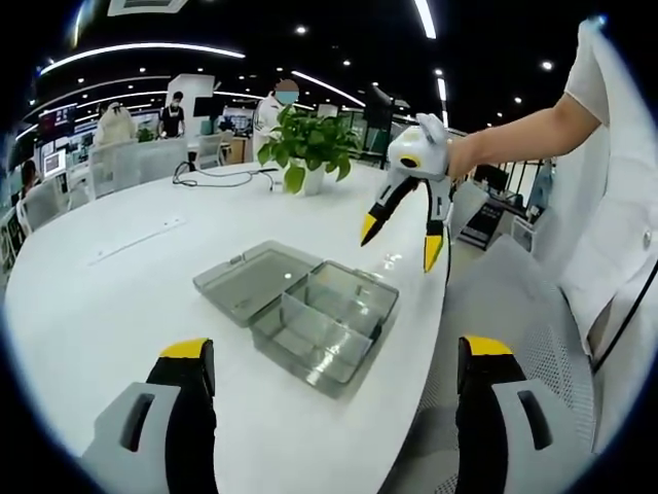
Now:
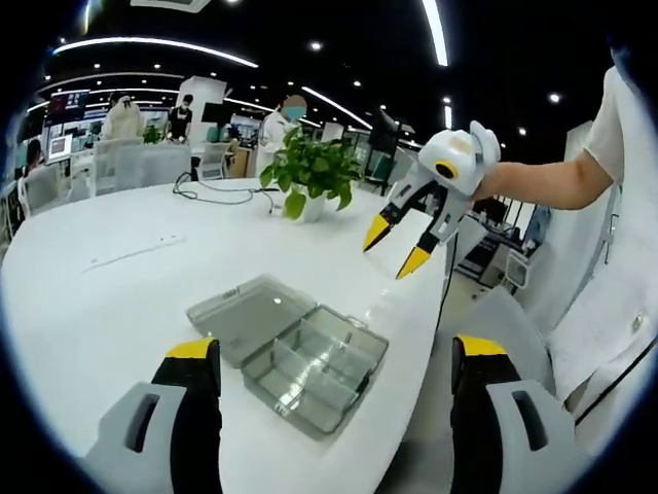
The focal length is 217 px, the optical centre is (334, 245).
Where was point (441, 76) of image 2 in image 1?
[430, 50]
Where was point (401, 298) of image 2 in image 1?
[408, 257]
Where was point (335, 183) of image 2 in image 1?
[333, 154]
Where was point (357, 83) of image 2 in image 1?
[347, 63]
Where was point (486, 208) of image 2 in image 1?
[487, 176]
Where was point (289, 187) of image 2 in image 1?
[287, 162]
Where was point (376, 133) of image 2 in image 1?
[370, 110]
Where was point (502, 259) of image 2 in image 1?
[507, 226]
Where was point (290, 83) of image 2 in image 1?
[279, 69]
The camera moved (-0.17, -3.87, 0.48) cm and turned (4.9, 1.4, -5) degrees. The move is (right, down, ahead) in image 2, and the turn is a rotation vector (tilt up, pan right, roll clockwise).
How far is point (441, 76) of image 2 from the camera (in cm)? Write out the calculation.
In image 1: (430, 50)
Lens distortion: too large to triangulate
Estimated depth ≈ 244.2 cm
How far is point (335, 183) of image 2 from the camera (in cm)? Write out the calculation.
In image 1: (333, 154)
Lens distortion: small
Corrected for the turn = (333, 154) rotated by (-4.9, -1.4, 5) degrees = (335, 175)
Parallax in y = 175 − 183 = -8 px, too small to triangulate
Estimated depth ≈ 67.9 cm
